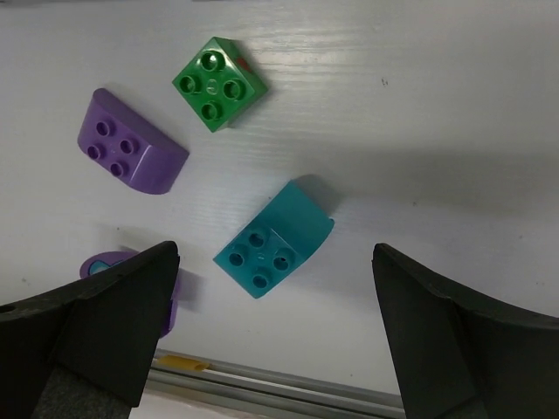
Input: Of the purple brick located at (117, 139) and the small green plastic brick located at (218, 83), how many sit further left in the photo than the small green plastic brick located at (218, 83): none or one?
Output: One.
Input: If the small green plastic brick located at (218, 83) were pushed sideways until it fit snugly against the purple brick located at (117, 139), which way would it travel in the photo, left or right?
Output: Left.
